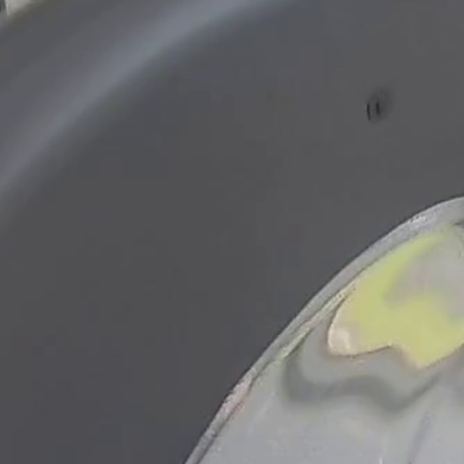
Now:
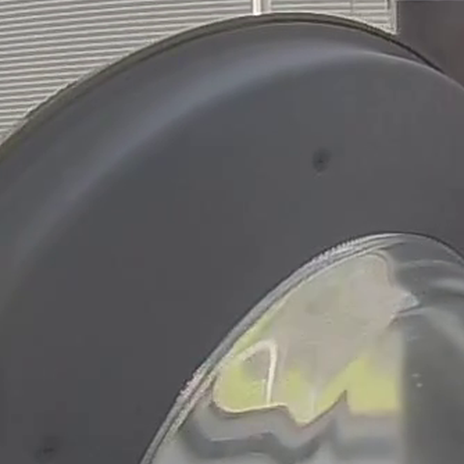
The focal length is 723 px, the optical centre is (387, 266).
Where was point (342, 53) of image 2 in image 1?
out of view
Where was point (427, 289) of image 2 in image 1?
out of view
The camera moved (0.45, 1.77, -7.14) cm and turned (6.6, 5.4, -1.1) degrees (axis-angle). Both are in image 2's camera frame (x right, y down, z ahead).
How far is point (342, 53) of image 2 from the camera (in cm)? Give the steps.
In image 1: out of view, so can't triangulate
Estimated depth ≈ 24.6 cm
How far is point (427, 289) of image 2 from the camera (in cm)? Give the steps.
In image 1: out of view, so can't triangulate
Estimated depth ≈ 28.9 cm
